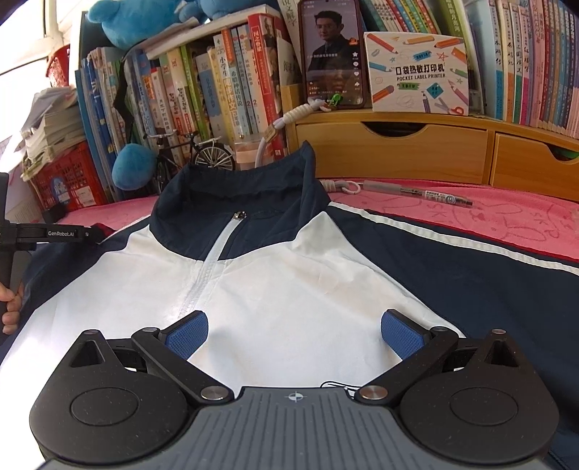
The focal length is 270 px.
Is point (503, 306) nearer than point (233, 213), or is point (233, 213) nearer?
point (503, 306)

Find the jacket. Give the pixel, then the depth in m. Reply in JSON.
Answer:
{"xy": [289, 289], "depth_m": 0.172}

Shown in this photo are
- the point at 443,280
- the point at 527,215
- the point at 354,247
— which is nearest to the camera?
the point at 443,280

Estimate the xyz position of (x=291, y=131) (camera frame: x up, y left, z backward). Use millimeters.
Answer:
(140, 5, -299)

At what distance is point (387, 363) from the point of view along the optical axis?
0.121 m

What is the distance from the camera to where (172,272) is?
0.682ft

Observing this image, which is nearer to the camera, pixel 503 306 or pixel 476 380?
pixel 476 380

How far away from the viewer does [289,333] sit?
0.145m

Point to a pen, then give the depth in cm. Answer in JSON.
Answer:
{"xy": [419, 193], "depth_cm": 27.2}

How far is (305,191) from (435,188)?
0.168m

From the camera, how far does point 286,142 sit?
314 mm

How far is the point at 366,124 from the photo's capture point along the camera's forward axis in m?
0.282

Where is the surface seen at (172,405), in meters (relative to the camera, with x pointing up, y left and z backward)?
(-0.034, 0.027, -0.048)

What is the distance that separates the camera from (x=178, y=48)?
285 mm

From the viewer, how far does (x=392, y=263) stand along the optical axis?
0.574ft

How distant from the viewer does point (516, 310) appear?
0.403 feet

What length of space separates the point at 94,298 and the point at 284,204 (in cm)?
20.3

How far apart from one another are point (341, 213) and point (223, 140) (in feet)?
0.812

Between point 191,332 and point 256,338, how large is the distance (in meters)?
0.045
